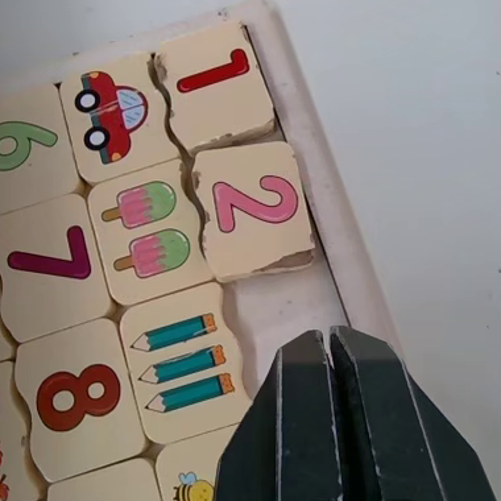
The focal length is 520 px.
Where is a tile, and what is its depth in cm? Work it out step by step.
Position in the image: (148, 227)
Endpoints: (100, 248), (199, 218)
Size in pixels = √((199 - 100)² + (248 - 218)²) = 103 px
Actual size ≈ 2.7 cm
Depth = focal length · actual size / size in pixels = 520 · 2.7 / 103 = 13.6 cm
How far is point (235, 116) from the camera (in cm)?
14.1
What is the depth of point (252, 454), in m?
0.066
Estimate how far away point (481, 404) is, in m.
0.128
